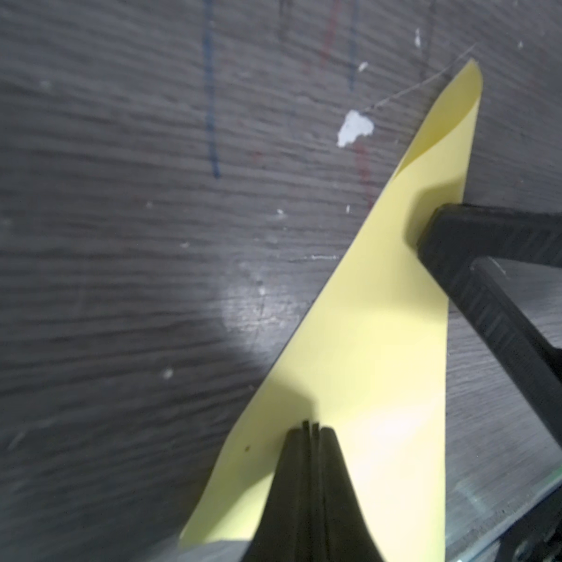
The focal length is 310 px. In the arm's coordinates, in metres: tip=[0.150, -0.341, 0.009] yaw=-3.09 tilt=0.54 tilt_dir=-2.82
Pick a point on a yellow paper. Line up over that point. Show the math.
Yellow paper: pixel (356, 375)
Going straight down, the gripper lands at: (299, 451)
Offset right in the image ≈ 0.019 m
Offset up in the image ≈ 0.019 m
Image right, in the arm's axes = (cos(yaw), sin(yaw)) = (cos(-3.09), sin(-3.09)) = (-0.999, -0.052)
Image up, in the arm's axes = (-sin(yaw), cos(yaw)) = (0.052, -0.999)
Move = offset right * image right + offset up * image up = 0.019 * (-0.999, -0.052) + 0.019 * (0.052, -0.999) = (-0.018, -0.020) m
Target = tip + move = (0.150, -0.341) + (-0.018, -0.020) = (0.132, -0.361) m
Distance to move = sqrt((-0.018)^2 + (-0.020)^2) = 0.027 m
Lined up to begin with (within 0.02 m)? 0.027 >= 0.02, so no
